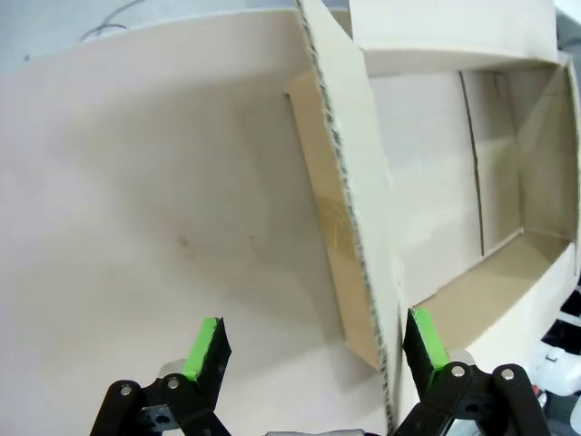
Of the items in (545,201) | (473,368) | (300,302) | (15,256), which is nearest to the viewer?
(473,368)

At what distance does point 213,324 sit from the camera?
5.07 inches

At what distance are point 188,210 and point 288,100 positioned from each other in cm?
12.1

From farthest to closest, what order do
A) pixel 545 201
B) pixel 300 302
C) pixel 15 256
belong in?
pixel 545 201, pixel 300 302, pixel 15 256

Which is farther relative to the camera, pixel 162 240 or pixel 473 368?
pixel 162 240

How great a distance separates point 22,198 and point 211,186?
0.503 ft

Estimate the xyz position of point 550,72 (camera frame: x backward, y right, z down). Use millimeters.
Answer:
(-304, 345, -200)

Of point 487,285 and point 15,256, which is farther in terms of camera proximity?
point 487,285

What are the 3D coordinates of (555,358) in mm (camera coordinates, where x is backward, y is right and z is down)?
(-581, 665, 340)

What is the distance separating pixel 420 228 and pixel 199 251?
0.23 metres

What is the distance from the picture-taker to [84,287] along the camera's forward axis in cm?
21.9

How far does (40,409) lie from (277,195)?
1.008ft

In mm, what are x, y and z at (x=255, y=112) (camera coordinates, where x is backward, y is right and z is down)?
(-252, -28, -88)

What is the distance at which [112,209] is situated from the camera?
221 mm

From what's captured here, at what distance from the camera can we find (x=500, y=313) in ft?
0.92

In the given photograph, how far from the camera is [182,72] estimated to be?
22.4cm

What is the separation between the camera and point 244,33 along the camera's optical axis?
237 millimetres

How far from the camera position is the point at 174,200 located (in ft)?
0.78

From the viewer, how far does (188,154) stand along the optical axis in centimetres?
23.7

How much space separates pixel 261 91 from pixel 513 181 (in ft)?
1.26

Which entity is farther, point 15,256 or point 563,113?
point 563,113

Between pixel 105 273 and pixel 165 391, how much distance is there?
17.1 cm

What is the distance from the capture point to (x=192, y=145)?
23.8 cm
